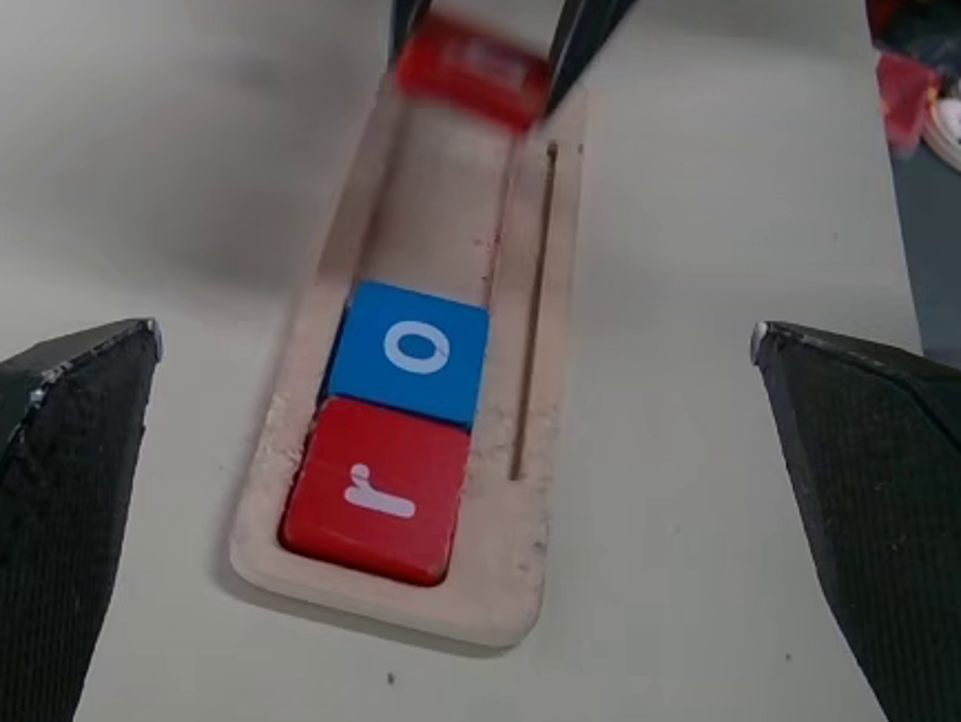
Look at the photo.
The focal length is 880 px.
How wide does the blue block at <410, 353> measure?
2.9 centimeters

